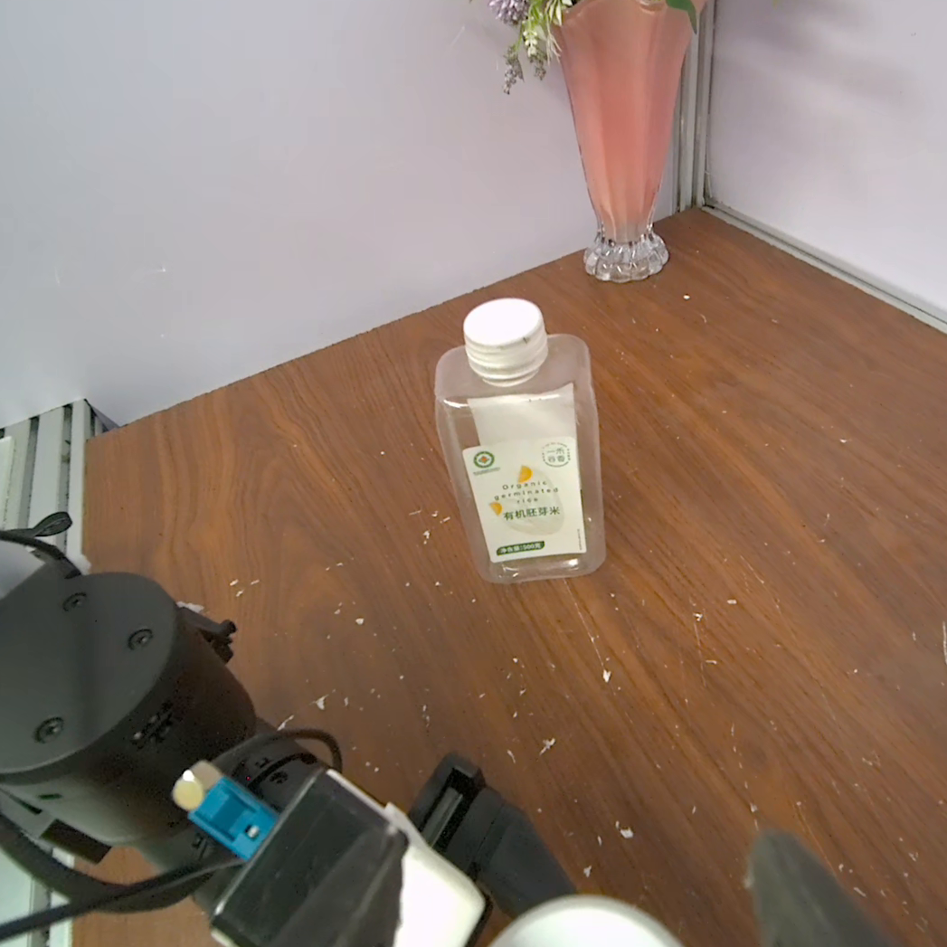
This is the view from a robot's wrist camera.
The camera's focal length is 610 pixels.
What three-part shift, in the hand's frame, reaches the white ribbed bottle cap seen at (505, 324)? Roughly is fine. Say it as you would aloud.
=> Twenty-five millimetres to the left, thirty-four millimetres up, two hundred forty-seven millimetres forward.
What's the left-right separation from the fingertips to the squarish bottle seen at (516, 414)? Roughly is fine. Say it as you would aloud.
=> Nineteen millimetres to the left.
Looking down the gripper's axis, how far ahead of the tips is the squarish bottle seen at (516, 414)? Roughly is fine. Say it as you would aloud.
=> Two hundred thirty-two millimetres.
